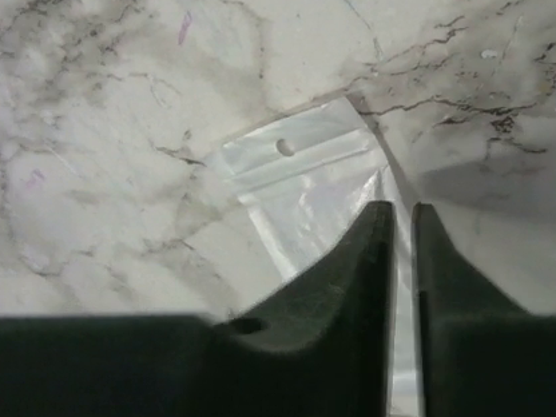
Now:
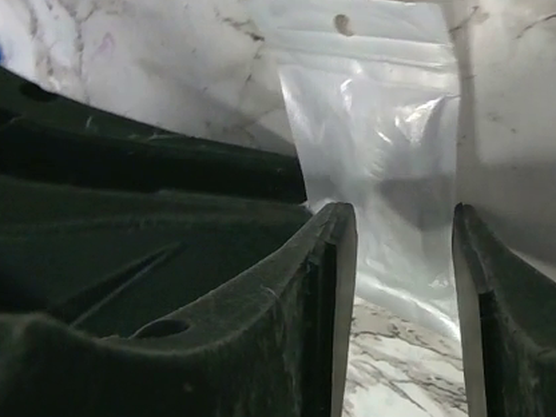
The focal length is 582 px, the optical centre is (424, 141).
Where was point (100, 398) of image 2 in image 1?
on the gripper
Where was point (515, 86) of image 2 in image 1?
[416, 178]
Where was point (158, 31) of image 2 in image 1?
[91, 164]
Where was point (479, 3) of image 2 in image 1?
[379, 119]
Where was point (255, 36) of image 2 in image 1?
[190, 160]
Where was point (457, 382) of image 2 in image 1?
out of view
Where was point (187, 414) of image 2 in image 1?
on the gripper
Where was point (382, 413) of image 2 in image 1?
out of view
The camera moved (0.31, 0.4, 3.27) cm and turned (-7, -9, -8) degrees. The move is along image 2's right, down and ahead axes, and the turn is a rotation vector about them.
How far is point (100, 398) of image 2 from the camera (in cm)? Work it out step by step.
Match in image 1: it moves with the camera, so can't triangulate
Estimated depth ≈ 3.9 cm
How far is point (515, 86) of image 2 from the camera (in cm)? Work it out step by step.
Match in image 1: (416, 178)
Lens distortion: small
Without the rotation = (416, 178) rotated by (7, 9, 8) degrees = (508, 112)
Disparity in y = 112 − 86 = 26 px
Pixels from centre = 112 − 141 = -29 px
Depth = (focal length × move down − pixels from centre × move ahead) / disparity = (582 × 0.4 − (-29) × 3.27) / 26 = (232.8 − (-94.83)) / 26 = 327.63 / 26 = 12.6 cm
